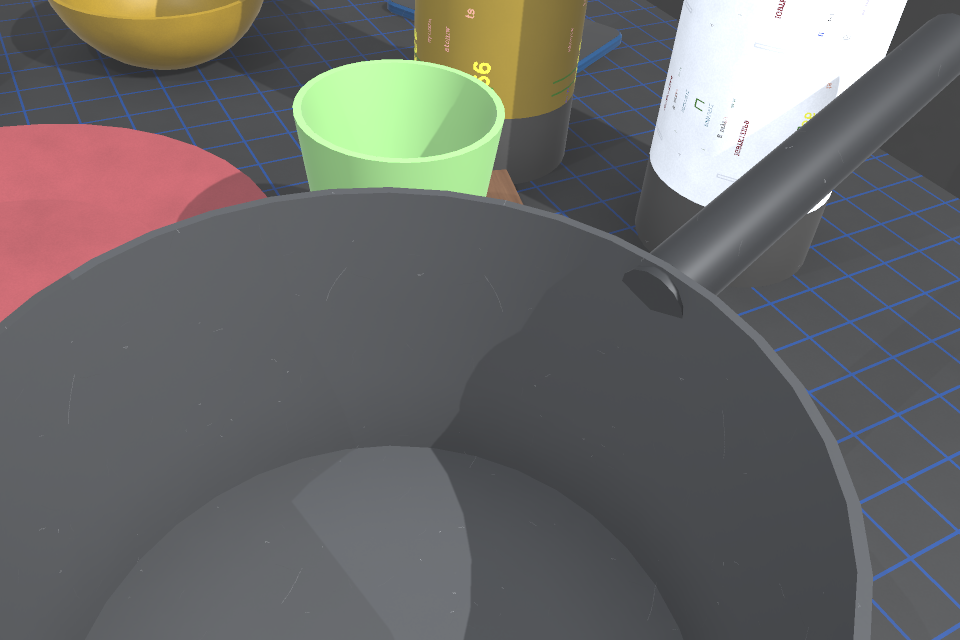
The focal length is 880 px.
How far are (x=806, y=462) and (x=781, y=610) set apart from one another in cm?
3.8

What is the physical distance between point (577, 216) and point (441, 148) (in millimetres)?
107

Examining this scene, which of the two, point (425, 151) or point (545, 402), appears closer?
point (545, 402)

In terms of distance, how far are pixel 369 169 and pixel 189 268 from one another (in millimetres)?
82

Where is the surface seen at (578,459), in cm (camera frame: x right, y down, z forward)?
(3.4, 4.8, 30.4)

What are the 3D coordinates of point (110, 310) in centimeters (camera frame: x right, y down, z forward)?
(-9.9, -0.3, 23.6)

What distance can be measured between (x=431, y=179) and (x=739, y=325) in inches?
5.18

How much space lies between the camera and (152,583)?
0.925 feet

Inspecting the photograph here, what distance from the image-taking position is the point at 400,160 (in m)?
0.306

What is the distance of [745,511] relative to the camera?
0.772 ft

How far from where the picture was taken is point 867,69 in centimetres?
35.9

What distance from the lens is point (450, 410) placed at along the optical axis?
0.317 m

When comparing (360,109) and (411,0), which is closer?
(360,109)

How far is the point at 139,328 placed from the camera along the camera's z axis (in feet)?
0.809

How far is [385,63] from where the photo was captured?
1.183 feet

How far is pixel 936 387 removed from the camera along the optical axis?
38.1 cm

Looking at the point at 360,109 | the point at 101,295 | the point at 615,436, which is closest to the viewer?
the point at 101,295

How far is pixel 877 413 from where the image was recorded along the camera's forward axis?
0.367 metres

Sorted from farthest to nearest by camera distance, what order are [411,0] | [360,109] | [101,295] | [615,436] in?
1. [411,0]
2. [360,109]
3. [615,436]
4. [101,295]

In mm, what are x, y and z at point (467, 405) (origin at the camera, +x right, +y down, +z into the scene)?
(-4, 30, 314)

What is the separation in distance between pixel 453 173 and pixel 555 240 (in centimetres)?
7.1

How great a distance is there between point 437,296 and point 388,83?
124 mm
